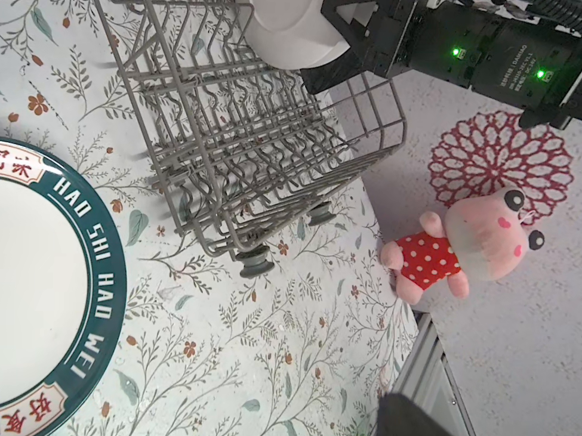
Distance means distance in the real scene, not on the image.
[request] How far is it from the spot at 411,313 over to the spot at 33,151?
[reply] about 25.1 in
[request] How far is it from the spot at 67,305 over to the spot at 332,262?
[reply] about 14.6 in
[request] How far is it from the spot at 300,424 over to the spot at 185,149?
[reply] about 11.7 in
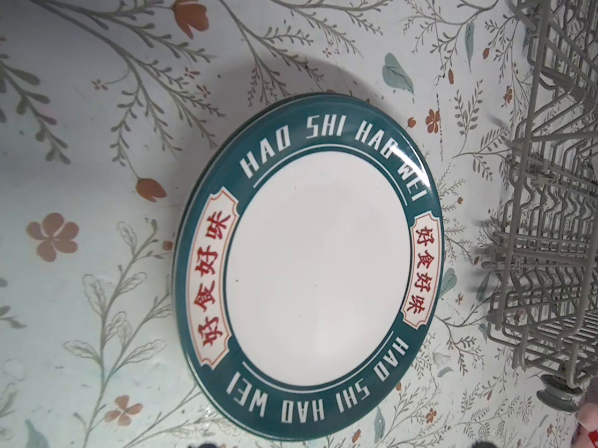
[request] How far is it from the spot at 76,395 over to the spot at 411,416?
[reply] about 9.0 in
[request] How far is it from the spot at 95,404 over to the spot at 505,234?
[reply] about 12.3 in
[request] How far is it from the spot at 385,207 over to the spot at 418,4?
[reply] about 4.9 in
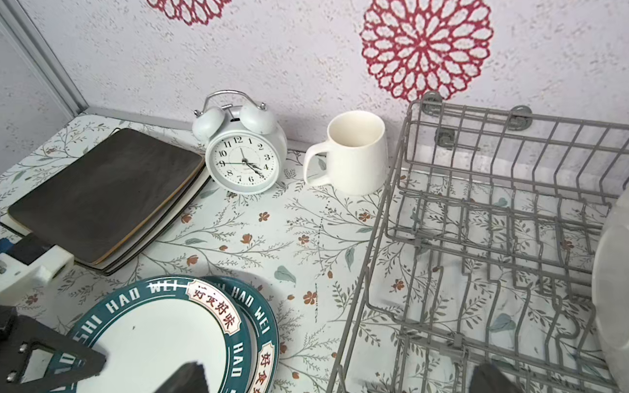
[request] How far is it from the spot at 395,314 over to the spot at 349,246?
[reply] about 4.1 in
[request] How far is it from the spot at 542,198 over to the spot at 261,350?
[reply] about 16.5 in
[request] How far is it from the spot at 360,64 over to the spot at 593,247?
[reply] about 15.1 in
